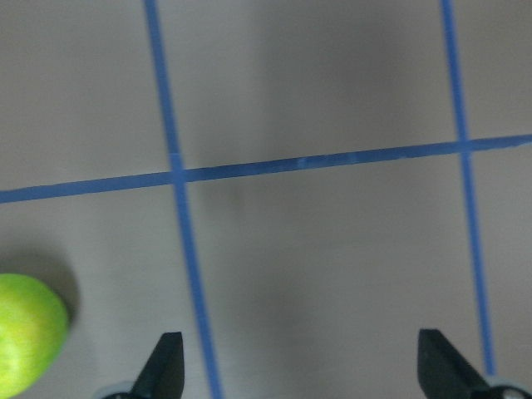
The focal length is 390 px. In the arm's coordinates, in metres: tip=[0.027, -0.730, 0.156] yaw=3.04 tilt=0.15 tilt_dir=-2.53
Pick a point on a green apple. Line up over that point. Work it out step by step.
Green apple: pixel (34, 316)
Spot straight below the gripper: (263, 269)
Error right in the image: about -0.164 m
Error up in the image: about -0.021 m
Image right, in the arm's axes = (cos(yaw), sin(yaw)) = (cos(3.04), sin(3.04)) = (-0.995, 0.101)
Image up, in the arm's axes = (-sin(yaw), cos(yaw)) = (-0.101, -0.995)
Move = error right * image right + error up * image up = -0.164 * (-0.995, 0.101) + (-0.021) * (-0.101, -0.995) = (0.165, 0.004) m
Goal = tip + move = (0.027, -0.730) + (0.165, 0.004) = (0.192, -0.726) m
Length of the move = sqrt(0.165^2 + 0.004^2) = 0.165 m
Lined up before moving (within 0.02 m)? 0.165 >= 0.02, so no
